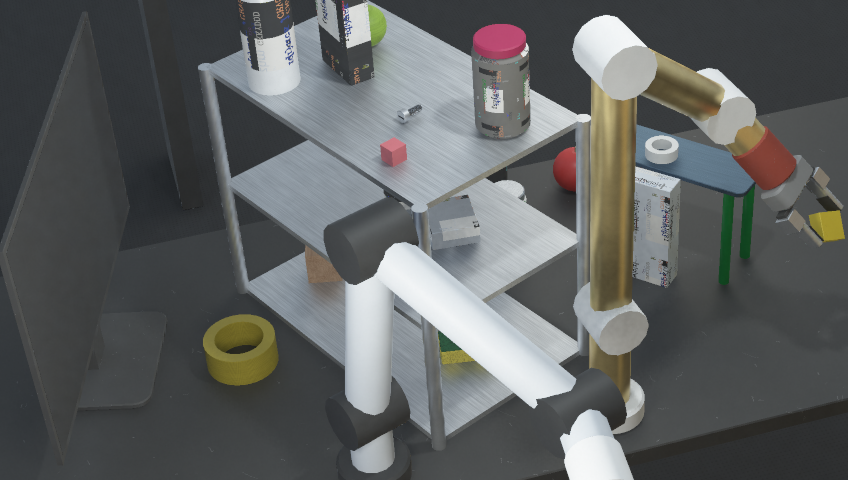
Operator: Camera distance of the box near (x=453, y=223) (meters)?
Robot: 2.34
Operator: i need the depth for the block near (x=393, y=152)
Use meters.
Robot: 2.14
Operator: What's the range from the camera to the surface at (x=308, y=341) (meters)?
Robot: 2.54
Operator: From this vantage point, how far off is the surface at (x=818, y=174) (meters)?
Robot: 2.30
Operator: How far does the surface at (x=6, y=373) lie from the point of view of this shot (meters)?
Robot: 2.52
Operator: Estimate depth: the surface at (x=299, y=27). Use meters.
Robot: 2.47
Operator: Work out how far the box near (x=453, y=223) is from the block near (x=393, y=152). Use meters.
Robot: 0.24
